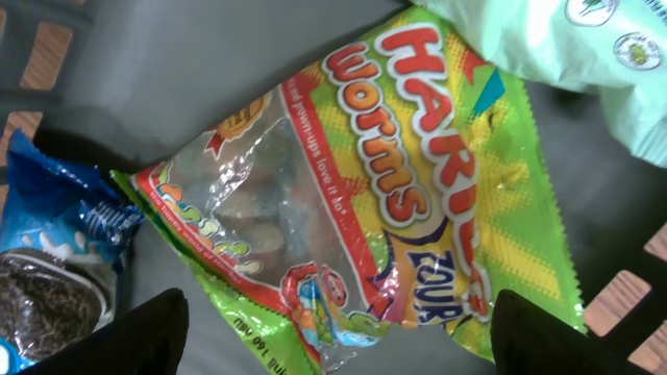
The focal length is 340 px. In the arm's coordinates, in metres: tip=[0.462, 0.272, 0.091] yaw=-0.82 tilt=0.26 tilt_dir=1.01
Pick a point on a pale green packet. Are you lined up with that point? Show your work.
Pale green packet: at (577, 45)
Going straight down, the gripper lands at: (336, 274)
Gap right in the picture ≈ 0.073 m
Gap up in the picture ≈ 0.075 m
Picture right, in the arm's axes = (cos(yaw), sin(yaw)) = (cos(-0.82), sin(-0.82)) = (0.682, -0.731)
Picture up, in the arm's axes = (-sin(yaw), cos(yaw)) = (0.731, 0.682)
Move = gap right × picture right + gap up × picture up = 0.073 × (0.682, -0.731) + 0.075 × (0.731, 0.682) = (0.105, -0.002) m
Target = tip + move = (0.462, 0.272) + (0.105, -0.002) = (0.567, 0.270) m
Length of the move = √(0.105² + (-0.002)²) = 0.105 m
Lined up (within 0.02 m)? 0.105 ≥ 0.02, so no
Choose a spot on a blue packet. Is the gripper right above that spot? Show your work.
Blue packet: at (70, 223)
Going straight down, the gripper lands at: (336, 274)
Gap right in the picture ≈ -0.107 m
Gap up in the picture ≈ 0.012 m
Picture right, in the arm's axes = (cos(yaw), sin(yaw)) = (cos(-0.82), sin(-0.82)) = (0.682, -0.731)
Picture up, in the arm's axes = (-sin(yaw), cos(yaw)) = (0.731, 0.682)
Move = gap right × picture right + gap up × picture up = -0.107 × (0.682, -0.731) + 0.012 × (0.731, 0.682) = (-0.064, 0.086) m
Target = tip + move = (0.462, 0.272) + (-0.064, 0.086) = (0.398, 0.358) m
Length of the move = √((-0.064)² + 0.086²) = 0.107 m
Lined up (within 0.02 m)? 0.107 ≥ 0.02, so no
